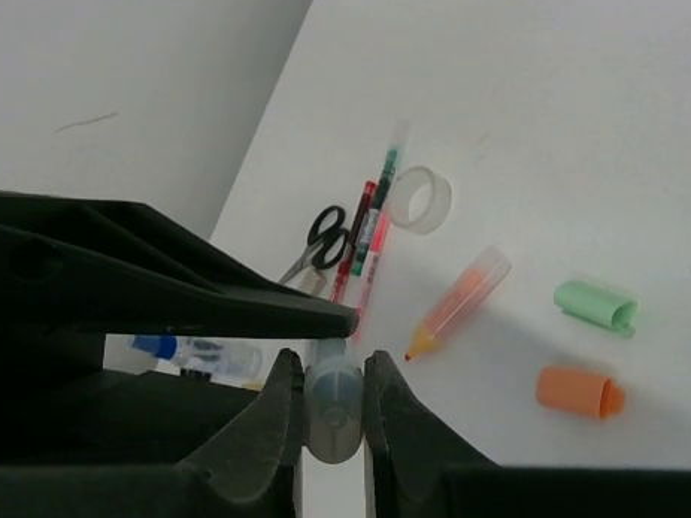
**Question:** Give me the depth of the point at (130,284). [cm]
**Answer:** 12.7

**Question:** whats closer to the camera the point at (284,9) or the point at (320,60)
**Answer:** point at (320,60)

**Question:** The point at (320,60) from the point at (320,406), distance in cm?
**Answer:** 58.2

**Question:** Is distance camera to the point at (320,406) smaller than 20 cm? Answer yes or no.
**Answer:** Yes.

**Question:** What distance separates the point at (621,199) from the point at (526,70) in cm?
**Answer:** 13.3

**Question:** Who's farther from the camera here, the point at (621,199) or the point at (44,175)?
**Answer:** point at (44,175)

